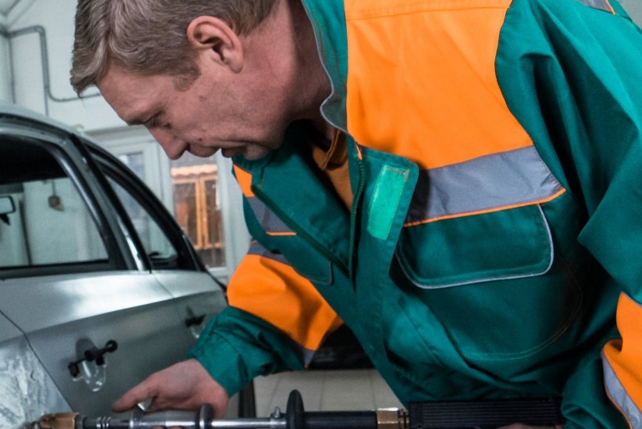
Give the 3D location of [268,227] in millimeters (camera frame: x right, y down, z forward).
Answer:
(-106, 26, 1264)

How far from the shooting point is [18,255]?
255cm

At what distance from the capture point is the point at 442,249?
95 centimetres

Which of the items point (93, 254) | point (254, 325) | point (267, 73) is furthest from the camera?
point (93, 254)

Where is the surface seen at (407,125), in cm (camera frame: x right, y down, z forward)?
(11, -12, 89)

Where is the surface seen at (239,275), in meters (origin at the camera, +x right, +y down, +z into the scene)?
(-0.18, 0.13, 1.41)

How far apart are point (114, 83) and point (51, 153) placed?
0.76 meters

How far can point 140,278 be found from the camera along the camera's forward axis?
1690 mm

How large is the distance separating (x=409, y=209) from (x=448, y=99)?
0.17 meters

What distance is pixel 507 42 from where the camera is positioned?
798 mm

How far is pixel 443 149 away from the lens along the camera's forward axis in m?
0.88

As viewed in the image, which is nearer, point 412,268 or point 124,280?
point 412,268

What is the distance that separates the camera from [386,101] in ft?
2.90

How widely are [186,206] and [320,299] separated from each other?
5.45 m

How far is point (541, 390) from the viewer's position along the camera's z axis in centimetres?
110

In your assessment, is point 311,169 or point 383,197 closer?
point 383,197

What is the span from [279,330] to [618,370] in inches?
27.8

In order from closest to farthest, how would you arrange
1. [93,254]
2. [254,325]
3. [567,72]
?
[567,72] < [254,325] < [93,254]

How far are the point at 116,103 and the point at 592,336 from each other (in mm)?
820

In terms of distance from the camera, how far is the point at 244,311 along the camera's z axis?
1.39 metres

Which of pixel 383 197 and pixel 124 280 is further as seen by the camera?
pixel 124 280

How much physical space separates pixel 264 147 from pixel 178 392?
0.57 meters

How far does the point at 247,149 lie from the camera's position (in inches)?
41.1
